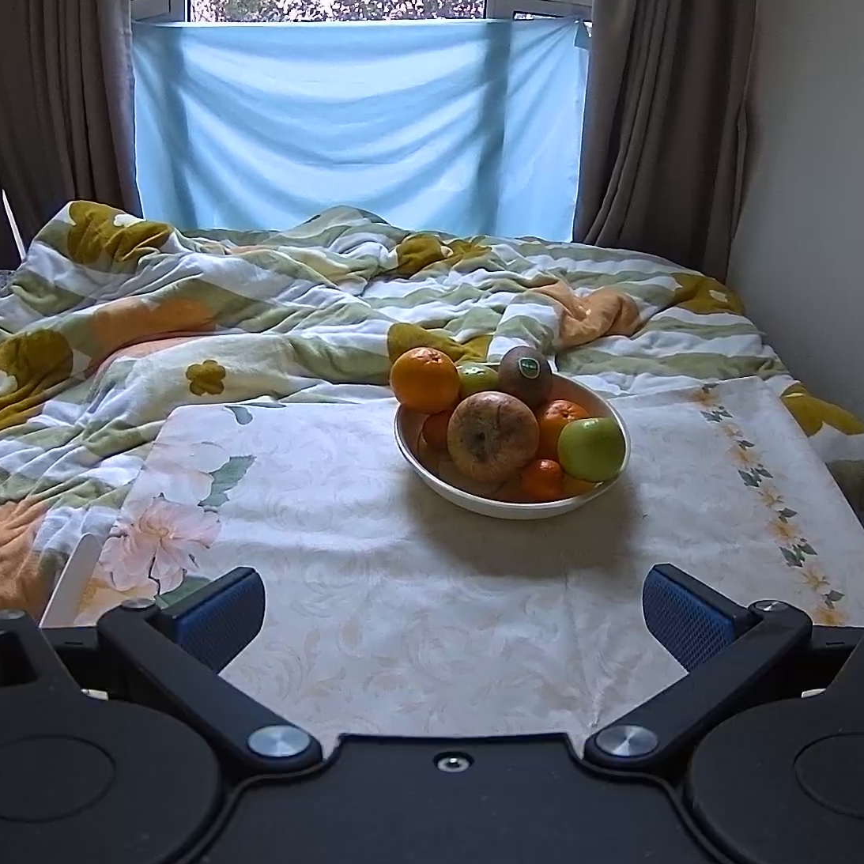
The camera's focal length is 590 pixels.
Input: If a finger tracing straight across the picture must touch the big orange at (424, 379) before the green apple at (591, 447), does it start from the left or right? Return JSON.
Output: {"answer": "left"}
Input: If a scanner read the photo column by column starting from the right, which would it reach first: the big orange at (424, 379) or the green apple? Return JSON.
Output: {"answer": "the green apple"}
